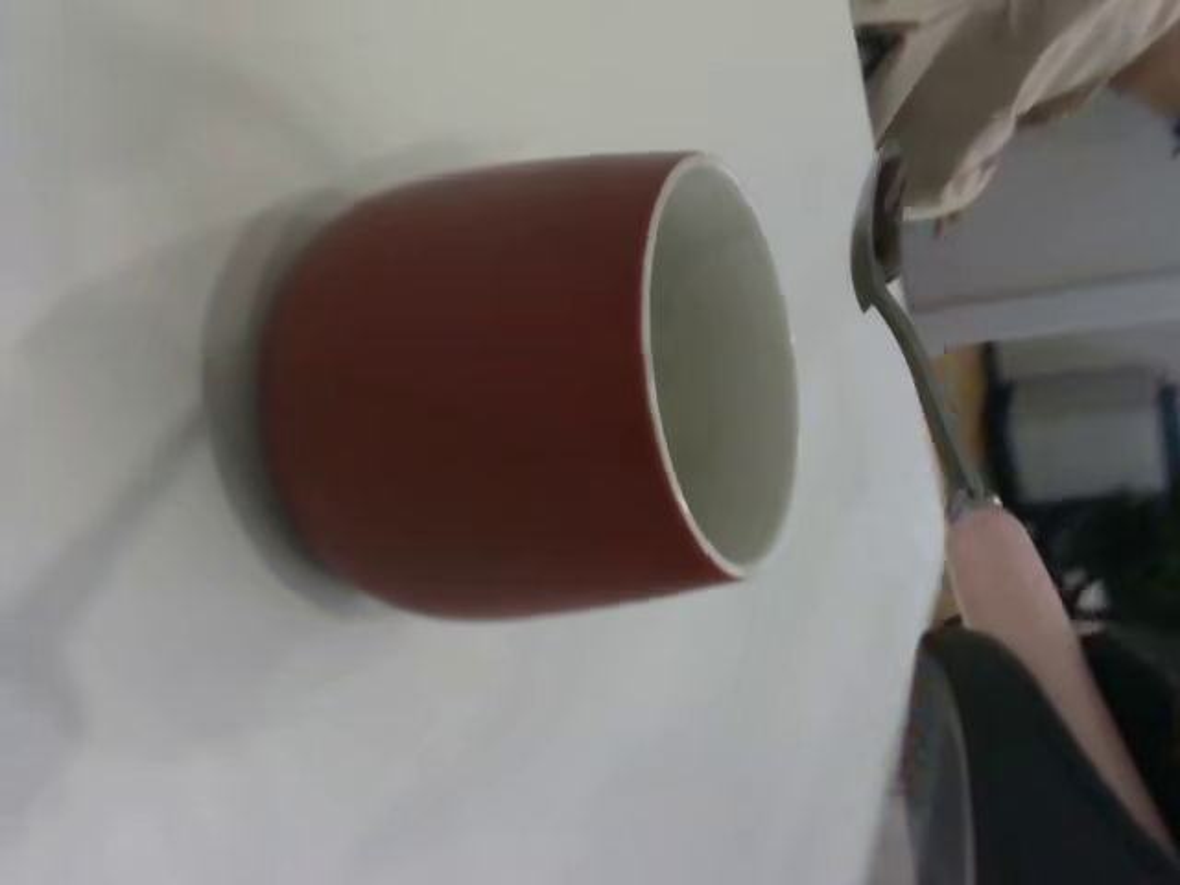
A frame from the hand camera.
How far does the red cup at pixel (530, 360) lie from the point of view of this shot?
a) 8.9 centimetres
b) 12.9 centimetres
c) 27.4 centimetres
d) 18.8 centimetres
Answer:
d)
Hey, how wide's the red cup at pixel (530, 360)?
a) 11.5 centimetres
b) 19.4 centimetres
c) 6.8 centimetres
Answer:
a)
